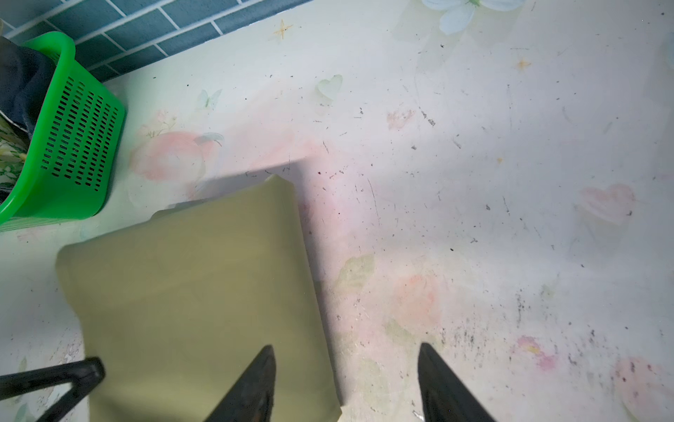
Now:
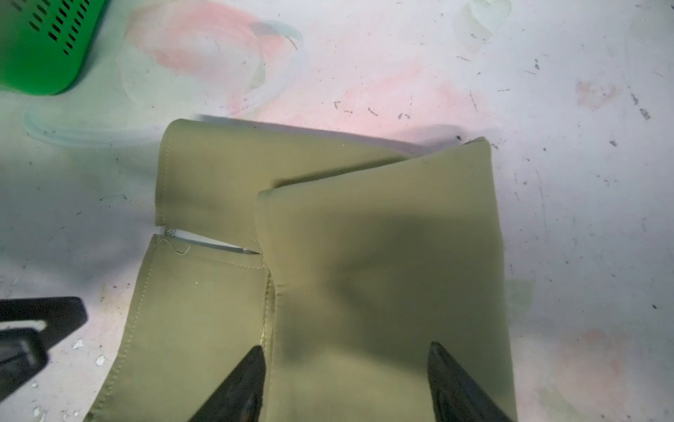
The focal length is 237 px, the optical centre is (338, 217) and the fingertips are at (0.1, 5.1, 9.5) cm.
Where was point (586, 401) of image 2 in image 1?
[415, 325]
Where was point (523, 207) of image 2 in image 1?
[362, 206]
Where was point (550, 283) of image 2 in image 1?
[384, 252]
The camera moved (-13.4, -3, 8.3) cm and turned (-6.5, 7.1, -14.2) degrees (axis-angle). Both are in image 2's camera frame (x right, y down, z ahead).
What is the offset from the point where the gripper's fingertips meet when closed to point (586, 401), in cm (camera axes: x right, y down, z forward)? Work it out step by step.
Match in image 1: (415, 325)
Lens distortion: small
Without the rotation = (415, 325) rotated by (6.5, -7.1, 14.2) degrees = (358, 303)
Parallax in x = 358 − 586 = -228 px
Pixels from centre = 358 − 338 = 20 px
Depth = (focal length × move right − pixels from centre × move ahead) / parallax = (237 × (-13.4) − 20 × 8.3) / (-228) = (-3175.8 − 166) / (-228) = -3341.8 / (-228) = 14.7 cm
Right of the camera ≈ 15.4 cm
Down from the camera ≈ 10.7 cm
Offset = (right, down, depth) − fingertips = (15.4, 10.7, 14.7) − (0.1, 5.1, 9.5) = (15.3, 5.6, 5.2) cm
Would the fingertips close on that exact spot? no
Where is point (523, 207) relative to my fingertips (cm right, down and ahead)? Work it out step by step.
Match in image 1: (362, 206)
Lens distortion: small
Without the rotation = (362, 206) rotated by (6.5, -7.1, 14.2) degrees = (338, 182)
Parallax in x = 338 − 523 = -185 px
Pixels from centre = 338 − 338 = 0 px
Depth = (focal length × move right − pixels from centre × move ahead) / parallax = (237 × (-13.4) − 0 × 8.3) / (-185) = (-3175.8 − 0) / (-185) = -3175.8 / (-185) = 17.2 cm
Right of the camera = (x − centre x) × depth / focal length = (523 − 338) × 17.2 / 237 = 13.4 cm
Down from the camera = (y − centre y) × depth / focal length = (207 − 217) × 17.2 / 237 = -0.7 cm
Offset = (right, down, depth) − fingertips = (13.4, -0.7, 17.2) − (0.1, 5.1, 9.5) = (13.3, -5.8, 7.7) cm
Would the fingertips close on that exact spot? no
